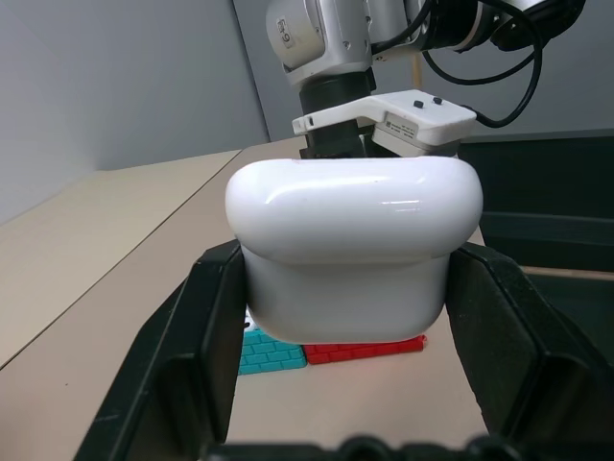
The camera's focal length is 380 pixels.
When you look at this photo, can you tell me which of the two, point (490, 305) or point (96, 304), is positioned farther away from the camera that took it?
point (96, 304)
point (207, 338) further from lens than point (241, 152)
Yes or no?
no
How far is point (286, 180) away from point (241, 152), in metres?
0.649
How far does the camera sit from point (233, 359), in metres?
0.079
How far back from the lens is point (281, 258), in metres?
0.079
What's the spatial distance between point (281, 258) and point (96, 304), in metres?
0.330
